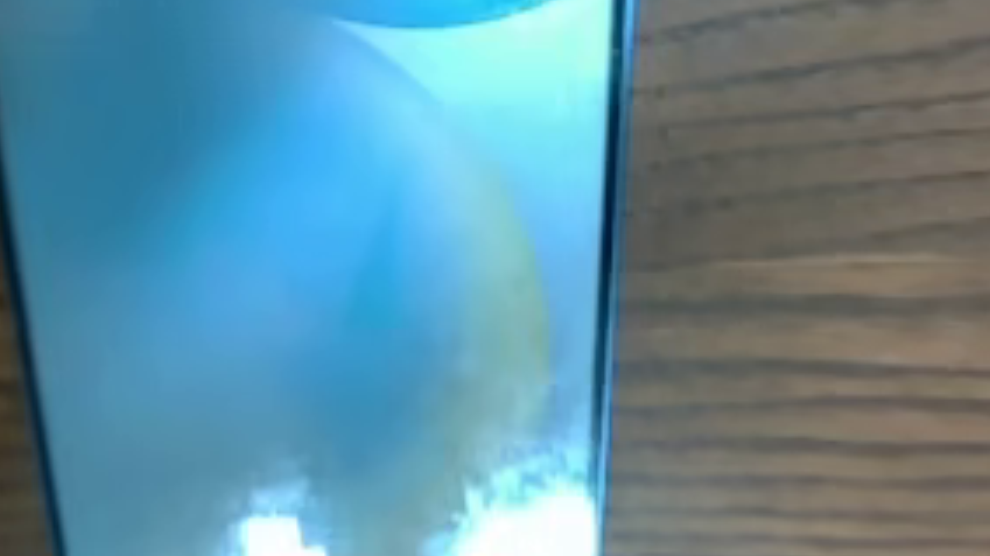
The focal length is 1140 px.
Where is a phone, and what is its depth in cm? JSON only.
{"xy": [299, 8], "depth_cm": 12.9}
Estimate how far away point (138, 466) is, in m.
0.152
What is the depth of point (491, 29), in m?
0.131
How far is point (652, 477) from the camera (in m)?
0.164
